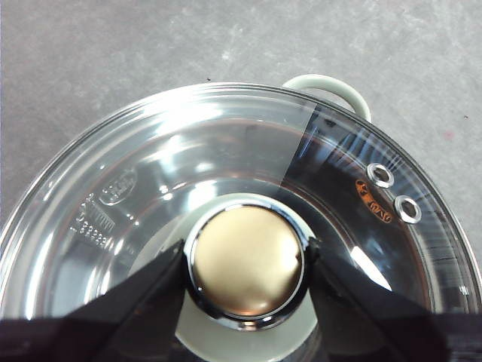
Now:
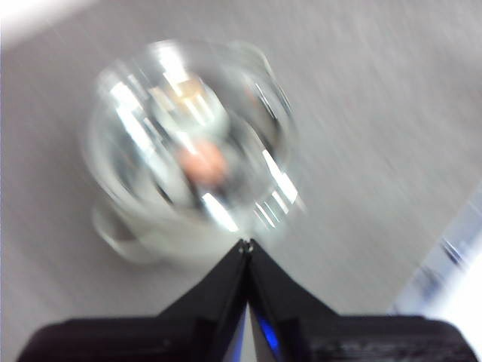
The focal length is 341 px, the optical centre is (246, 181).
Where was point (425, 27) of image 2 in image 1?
out of view
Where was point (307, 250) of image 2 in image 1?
out of view
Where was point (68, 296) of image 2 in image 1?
out of view
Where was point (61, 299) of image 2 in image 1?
out of view
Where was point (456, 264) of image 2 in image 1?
out of view
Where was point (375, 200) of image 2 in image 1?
out of view
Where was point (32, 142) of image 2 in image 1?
out of view
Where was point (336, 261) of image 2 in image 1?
out of view
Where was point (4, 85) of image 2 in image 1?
out of view
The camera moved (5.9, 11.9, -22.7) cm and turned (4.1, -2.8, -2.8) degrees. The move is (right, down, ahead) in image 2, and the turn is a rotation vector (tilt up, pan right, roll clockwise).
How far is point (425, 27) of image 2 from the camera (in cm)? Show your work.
Match in image 1: out of view, so can't triangulate
Estimated depth ≈ 68.7 cm
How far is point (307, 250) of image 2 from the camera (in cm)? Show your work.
Match in image 1: out of view, so can't triangulate
Estimated depth ≈ 47.5 cm
